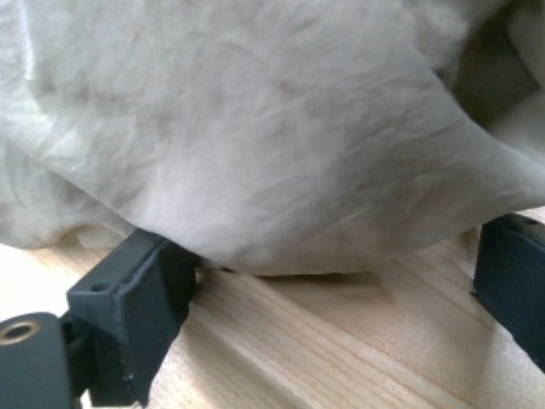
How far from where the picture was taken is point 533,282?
68 mm

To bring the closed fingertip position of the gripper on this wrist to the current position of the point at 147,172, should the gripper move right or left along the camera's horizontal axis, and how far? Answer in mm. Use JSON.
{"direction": "left", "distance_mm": 44}

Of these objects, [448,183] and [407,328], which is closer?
[448,183]

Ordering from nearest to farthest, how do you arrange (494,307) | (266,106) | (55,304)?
(266,106) → (494,307) → (55,304)

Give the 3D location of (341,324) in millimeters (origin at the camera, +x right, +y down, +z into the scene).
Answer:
(20, 35, 106)

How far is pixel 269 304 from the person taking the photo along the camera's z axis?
0.111 metres

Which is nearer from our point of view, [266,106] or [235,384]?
[266,106]

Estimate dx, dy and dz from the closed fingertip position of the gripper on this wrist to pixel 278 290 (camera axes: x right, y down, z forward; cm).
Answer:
(-1.7, 2.0, 0.2)

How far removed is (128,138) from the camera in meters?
0.074

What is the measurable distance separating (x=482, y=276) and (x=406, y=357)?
3.1cm

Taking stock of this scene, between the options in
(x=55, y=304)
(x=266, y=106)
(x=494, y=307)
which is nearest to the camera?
(x=266, y=106)

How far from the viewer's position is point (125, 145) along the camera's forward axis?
0.075 meters

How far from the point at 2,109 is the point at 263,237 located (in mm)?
54

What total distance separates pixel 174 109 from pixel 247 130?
0.046 ft

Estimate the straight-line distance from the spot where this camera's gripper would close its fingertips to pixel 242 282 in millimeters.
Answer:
32

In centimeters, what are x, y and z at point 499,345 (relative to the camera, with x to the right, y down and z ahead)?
(6.4, 4.0, 9.9)

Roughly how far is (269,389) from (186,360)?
25 millimetres

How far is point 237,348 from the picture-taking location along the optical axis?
107 millimetres

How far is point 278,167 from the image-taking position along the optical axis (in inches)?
2.65

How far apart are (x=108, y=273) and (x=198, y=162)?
0.084 ft

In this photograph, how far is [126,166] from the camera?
7.5 cm

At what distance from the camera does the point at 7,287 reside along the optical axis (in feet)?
0.431

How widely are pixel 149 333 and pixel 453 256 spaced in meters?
0.090

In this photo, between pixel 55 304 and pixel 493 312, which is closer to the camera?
pixel 493 312

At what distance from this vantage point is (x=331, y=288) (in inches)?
4.39

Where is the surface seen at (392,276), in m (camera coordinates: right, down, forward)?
(0.037, 0.022, 0.111)

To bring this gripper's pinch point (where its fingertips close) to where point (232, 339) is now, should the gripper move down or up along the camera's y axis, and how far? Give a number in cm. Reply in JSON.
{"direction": "down", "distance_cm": 3.3}
